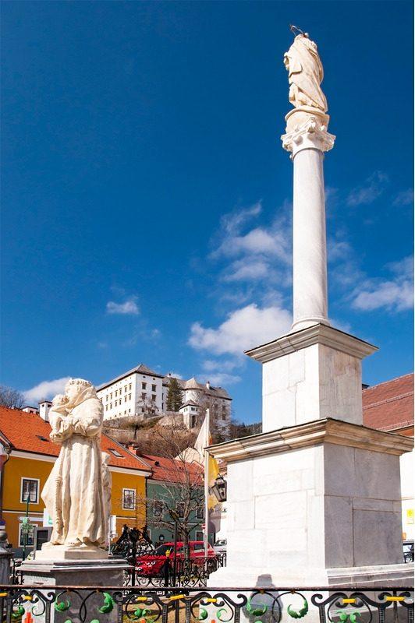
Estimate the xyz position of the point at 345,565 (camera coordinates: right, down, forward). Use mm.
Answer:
(1377, 2547, 6074)

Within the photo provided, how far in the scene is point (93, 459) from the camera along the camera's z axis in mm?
8016

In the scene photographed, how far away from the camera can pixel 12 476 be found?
111 feet

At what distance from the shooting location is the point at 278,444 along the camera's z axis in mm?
6664

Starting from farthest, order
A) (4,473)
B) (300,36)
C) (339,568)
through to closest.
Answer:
(4,473) > (300,36) > (339,568)

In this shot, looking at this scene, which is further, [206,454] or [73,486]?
[206,454]

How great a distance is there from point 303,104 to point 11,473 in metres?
30.6

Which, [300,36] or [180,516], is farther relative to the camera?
[180,516]

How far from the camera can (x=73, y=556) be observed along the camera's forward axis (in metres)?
7.51

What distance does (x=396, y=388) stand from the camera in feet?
96.0

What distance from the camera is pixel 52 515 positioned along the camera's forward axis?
7.77m

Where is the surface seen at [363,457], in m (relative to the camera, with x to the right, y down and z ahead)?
(1.69, 1.59, 6.60)

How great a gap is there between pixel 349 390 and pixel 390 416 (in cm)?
2012

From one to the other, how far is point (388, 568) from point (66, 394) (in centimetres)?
456

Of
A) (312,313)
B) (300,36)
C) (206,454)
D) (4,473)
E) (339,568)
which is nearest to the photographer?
(339,568)

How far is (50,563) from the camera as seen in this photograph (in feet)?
24.1

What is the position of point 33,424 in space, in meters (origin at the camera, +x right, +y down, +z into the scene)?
(-11.32, 7.37, 39.44)

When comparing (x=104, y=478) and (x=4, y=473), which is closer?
(x=104, y=478)

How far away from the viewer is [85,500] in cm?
781

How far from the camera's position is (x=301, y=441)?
21.0ft

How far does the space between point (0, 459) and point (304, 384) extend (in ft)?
93.5

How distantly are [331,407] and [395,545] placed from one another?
1683 mm

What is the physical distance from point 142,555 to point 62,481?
42.7ft
